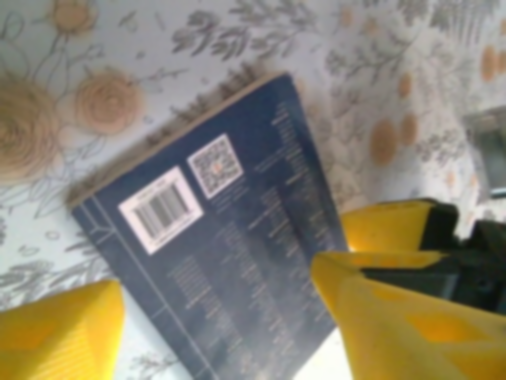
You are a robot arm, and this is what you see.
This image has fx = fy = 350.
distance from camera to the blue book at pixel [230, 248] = 18.8 cm.
